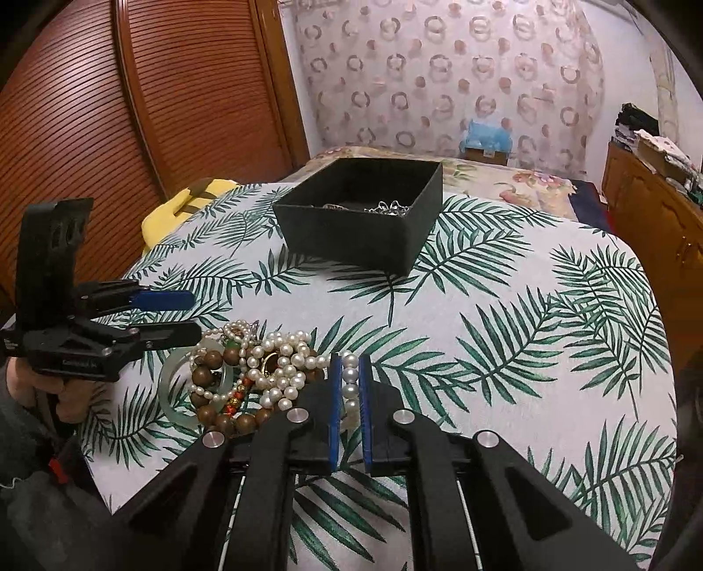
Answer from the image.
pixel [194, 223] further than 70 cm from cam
No.
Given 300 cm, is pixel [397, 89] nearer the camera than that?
Yes.
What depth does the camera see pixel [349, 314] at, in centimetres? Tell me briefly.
In this image, the depth of pixel [349, 314] is roughly 20.1 cm.
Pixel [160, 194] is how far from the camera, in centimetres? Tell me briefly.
Pixel [160, 194] is at a depth of 75.9 cm.
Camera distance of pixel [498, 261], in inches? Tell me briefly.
Measured from the camera, pixel [498, 261] is 8.4 in away.
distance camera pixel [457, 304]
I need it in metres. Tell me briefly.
From the lens, pixel [457, 304] is about 0.190 m away.
